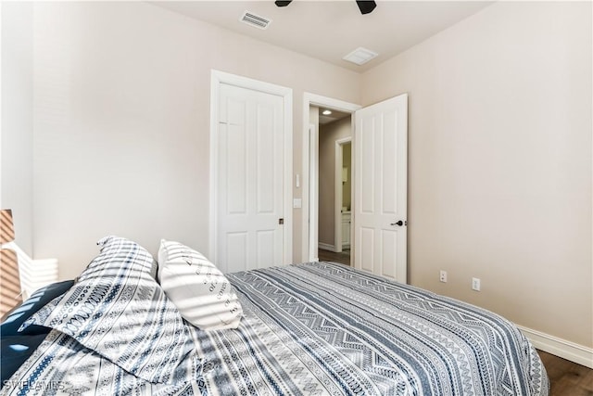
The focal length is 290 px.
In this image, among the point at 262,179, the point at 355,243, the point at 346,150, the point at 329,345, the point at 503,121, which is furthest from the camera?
the point at 346,150

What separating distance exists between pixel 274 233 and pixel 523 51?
110 inches

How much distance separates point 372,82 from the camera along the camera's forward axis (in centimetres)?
384

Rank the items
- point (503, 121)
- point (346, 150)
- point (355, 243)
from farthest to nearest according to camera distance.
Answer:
point (346, 150) > point (355, 243) > point (503, 121)

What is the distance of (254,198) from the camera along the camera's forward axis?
3.16 meters

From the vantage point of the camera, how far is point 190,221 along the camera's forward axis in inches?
109

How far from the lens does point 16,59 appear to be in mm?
1834

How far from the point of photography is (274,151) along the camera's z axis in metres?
3.29

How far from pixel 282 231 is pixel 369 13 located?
2283 mm

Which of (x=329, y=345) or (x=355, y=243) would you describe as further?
(x=355, y=243)

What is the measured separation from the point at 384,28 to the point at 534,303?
2.81m

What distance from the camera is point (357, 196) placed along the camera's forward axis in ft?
12.5

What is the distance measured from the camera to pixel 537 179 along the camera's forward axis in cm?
232

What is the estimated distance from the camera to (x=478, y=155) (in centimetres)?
271

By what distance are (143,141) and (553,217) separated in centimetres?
337

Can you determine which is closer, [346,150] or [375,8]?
[375,8]

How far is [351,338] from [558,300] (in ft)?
7.02

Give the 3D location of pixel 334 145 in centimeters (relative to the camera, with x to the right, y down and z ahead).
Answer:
(82, -113, 629)

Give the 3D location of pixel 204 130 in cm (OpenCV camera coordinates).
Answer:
(-89, -65, 284)

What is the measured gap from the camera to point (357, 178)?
3.80 metres

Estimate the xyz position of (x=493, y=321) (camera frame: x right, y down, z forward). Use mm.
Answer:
(847, 530, 1264)

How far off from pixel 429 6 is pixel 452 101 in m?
0.88

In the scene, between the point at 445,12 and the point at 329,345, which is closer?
the point at 329,345
